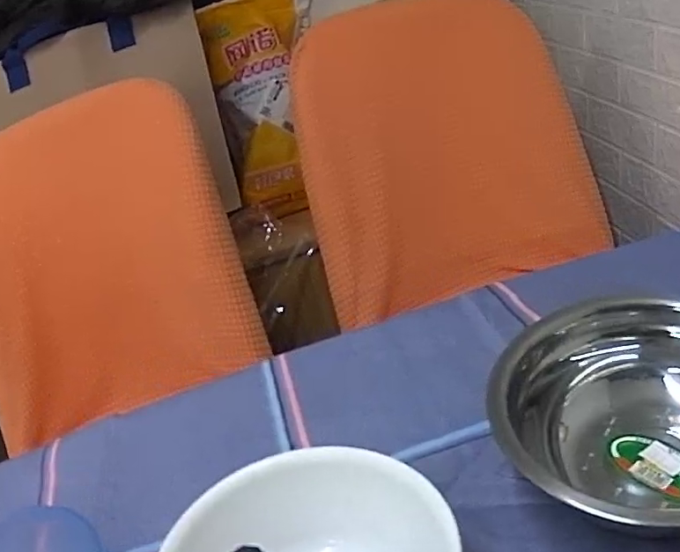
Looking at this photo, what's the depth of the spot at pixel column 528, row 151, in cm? 82.7 centimetres
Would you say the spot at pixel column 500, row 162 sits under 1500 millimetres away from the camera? Yes
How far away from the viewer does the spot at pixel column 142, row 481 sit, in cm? 33.2 centimetres
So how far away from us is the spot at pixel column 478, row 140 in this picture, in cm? 81.9 centimetres
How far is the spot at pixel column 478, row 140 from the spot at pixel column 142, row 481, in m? 0.629 metres
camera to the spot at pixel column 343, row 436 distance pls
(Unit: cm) 32.5 centimetres
